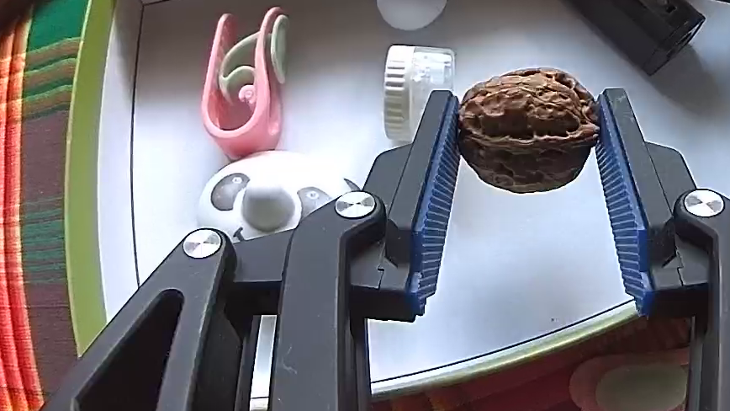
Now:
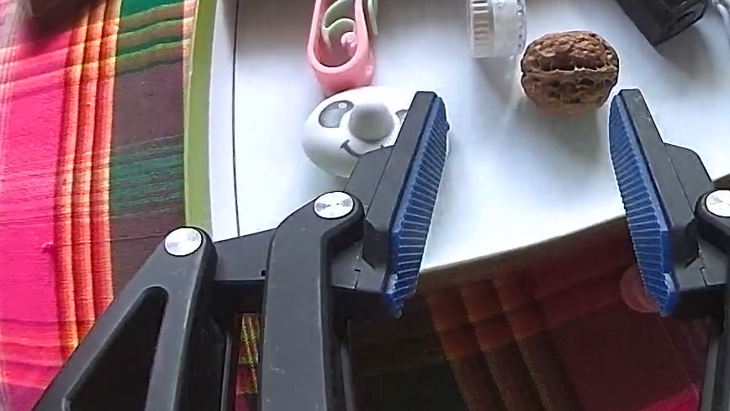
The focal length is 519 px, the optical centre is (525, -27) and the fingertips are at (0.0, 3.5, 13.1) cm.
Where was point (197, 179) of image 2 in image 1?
[81, 257]
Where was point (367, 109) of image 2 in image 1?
[258, 194]
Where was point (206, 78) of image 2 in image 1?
[93, 135]
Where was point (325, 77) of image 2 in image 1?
[222, 141]
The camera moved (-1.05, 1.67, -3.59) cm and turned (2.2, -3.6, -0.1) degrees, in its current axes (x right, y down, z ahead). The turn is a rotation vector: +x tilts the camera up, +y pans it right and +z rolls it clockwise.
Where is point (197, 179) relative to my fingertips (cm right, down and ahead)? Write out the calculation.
Match in image 1: (81, 257)
Lens distortion: too large to triangulate
Estimated depth: about 11.5 cm
Right of the camera: about -9.1 cm
Down from the camera: about 5.7 cm
Offset = (right, down, depth) - fingertips = (-9.1, 5.7, 11.5) - (0.0, 3.5, 13.1) = (-9.1, 2.2, -1.6) cm
Between the fingers? no
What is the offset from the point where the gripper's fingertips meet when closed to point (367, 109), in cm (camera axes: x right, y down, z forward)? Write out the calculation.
Match in image 1: (258, 194)
Lens distortion: too large to triangulate
Estimated depth: about 14.0 cm
Right of the camera: about -4.5 cm
Down from the camera: about 3.9 cm
Offset = (right, down, depth) - fingertips = (-4.5, 3.9, 14.0) - (0.0, 3.5, 13.1) = (-4.5, 0.4, 0.9) cm
Between the fingers? maybe
